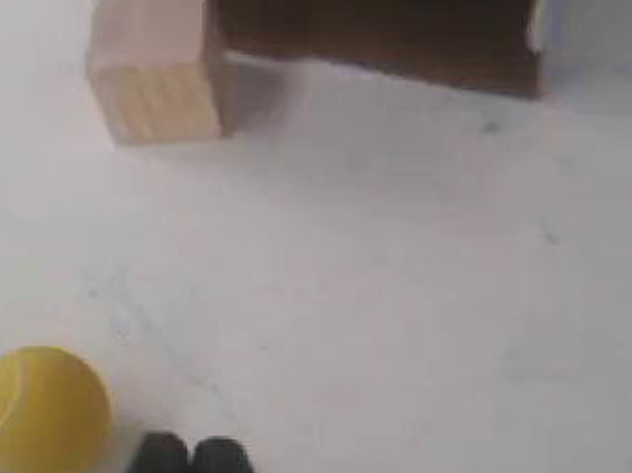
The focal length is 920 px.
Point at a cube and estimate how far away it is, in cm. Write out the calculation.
Pixel: (158, 62)
Edges: (86, 66), (223, 59)
Size in the image = √((223 - 86)² + (66 - 59)²) = 137 px
Actual size ≈ 7.2 cm
Depth = focal length × actual size / size in the image = 920 × 7.2 / 137 = 48.4 cm
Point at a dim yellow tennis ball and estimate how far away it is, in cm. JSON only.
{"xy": [36, 417], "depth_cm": 35.7}
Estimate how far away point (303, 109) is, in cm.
48.8
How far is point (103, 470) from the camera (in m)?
0.400
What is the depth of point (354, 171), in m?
0.460
